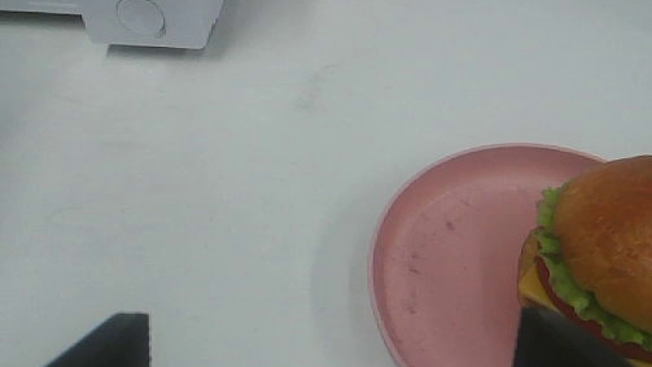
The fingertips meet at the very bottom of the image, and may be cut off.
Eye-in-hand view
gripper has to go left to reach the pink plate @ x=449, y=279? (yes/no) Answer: No
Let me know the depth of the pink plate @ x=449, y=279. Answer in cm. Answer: 39.7 centimeters
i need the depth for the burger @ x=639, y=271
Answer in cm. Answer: 30.6 centimeters
